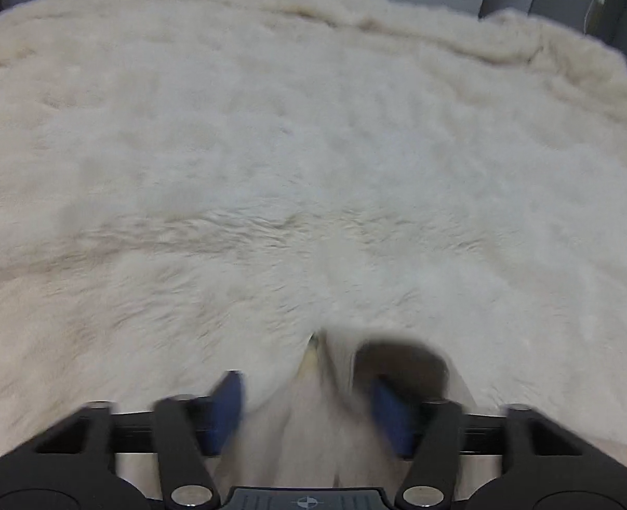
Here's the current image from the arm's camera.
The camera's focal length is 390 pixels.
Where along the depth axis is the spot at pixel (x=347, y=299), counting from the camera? 26.1 cm.
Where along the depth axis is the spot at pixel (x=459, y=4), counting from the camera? 160.1 cm.
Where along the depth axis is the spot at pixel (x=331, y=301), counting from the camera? 25.6 cm.
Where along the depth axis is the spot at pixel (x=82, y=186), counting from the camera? 32.0 cm.
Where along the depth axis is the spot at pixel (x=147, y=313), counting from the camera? 23.7 cm.
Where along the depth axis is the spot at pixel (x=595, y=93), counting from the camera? 76.4 cm.
